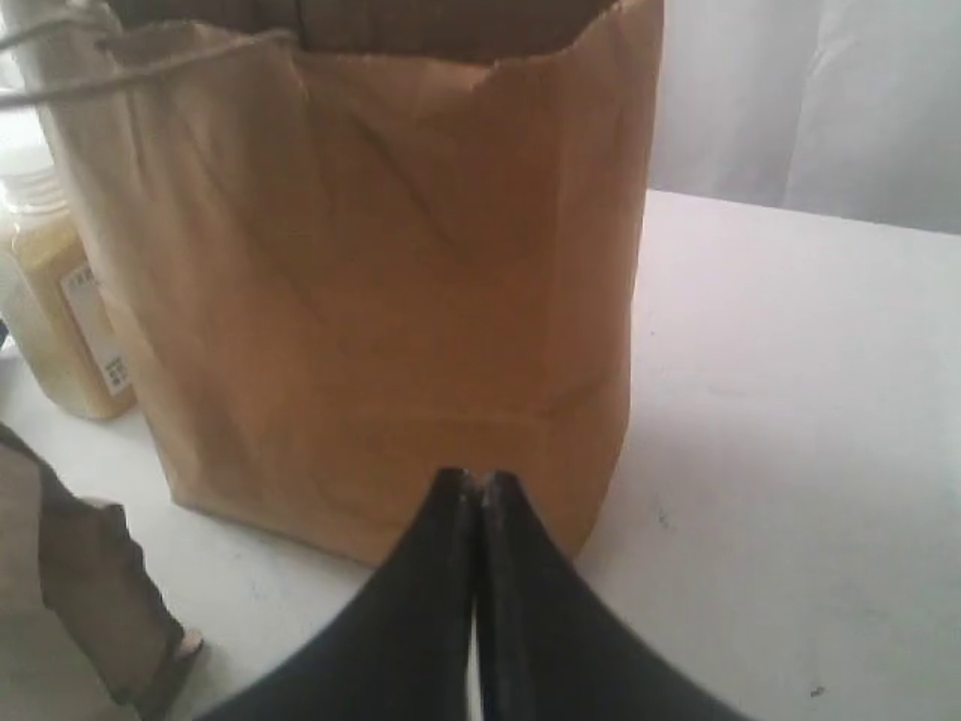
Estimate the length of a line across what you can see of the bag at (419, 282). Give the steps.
True size ≈ 21.9 cm
Opposite edges: (99, 282), (634, 282)
Size in the image = 634 − 99 = 535 px
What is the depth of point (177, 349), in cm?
30.7
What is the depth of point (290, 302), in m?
0.253
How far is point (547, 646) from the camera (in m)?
0.071
